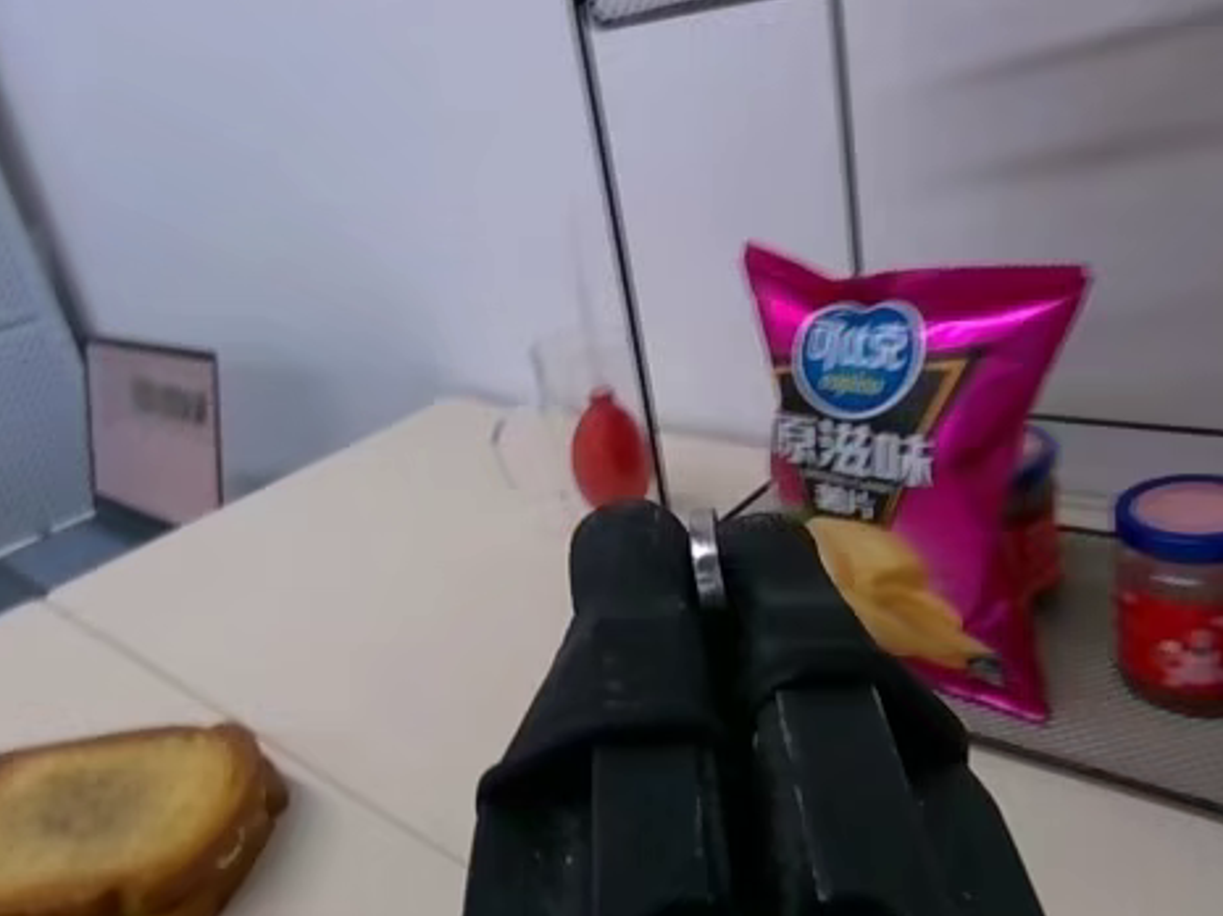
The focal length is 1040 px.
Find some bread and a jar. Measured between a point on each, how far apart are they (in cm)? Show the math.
Bread: at (80, 838), depth ≈ 40.8 cm
Jar: at (1195, 535), depth ≈ 37.8 cm
Offset in the image plane ≈ 44.3 cm
Depth offset = 40.8 − 37.8 = 3.0 cm
Straight-line distance = √(offset in the image plane² + depth offset²) = √(44.3² + 3.0²) = 44.4 cm
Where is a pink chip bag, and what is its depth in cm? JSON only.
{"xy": [908, 372], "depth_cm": 38.8}
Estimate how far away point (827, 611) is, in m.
0.080
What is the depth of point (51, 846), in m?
0.408
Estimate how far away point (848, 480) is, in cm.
41.1
